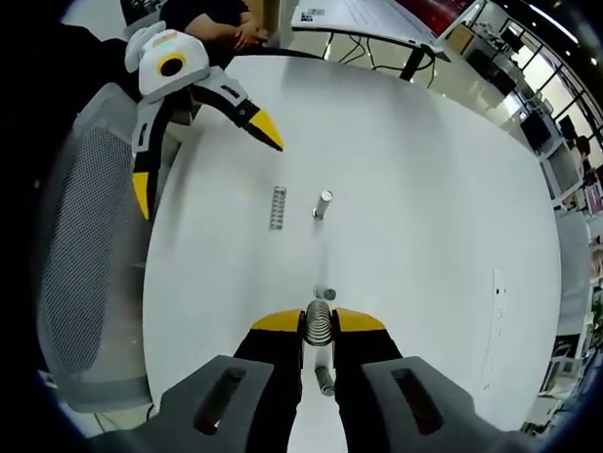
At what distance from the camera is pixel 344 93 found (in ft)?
1.082

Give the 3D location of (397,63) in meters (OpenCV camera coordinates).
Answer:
(1.004, -1.747, 1.524)

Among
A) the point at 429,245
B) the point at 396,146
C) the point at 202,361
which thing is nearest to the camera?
the point at 202,361

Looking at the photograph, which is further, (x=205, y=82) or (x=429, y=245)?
(x=429, y=245)

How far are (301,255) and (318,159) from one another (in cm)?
13.6

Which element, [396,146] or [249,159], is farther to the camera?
[396,146]

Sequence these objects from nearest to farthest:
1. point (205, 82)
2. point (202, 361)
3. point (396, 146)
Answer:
1. point (205, 82)
2. point (202, 361)
3. point (396, 146)

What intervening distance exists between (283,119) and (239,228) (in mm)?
186

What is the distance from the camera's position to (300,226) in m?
0.252

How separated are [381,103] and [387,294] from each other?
344mm

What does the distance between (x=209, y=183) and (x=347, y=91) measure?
0.302 metres

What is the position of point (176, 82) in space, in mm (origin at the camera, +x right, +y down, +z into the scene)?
(-125, -139, 139)

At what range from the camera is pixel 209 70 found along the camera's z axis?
0.157 metres

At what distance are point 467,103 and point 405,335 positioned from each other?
2.858 metres

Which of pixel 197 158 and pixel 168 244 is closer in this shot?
pixel 168 244

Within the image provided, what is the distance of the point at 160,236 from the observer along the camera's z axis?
23.5cm

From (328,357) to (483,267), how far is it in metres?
0.301

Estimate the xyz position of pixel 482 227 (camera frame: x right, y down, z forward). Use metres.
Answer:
(0.333, 0.005, 0.276)

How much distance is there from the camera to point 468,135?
34.3 cm

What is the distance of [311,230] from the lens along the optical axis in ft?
0.825

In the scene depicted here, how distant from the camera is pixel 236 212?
252 mm

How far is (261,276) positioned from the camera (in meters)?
0.232

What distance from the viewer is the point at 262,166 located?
27.2 cm
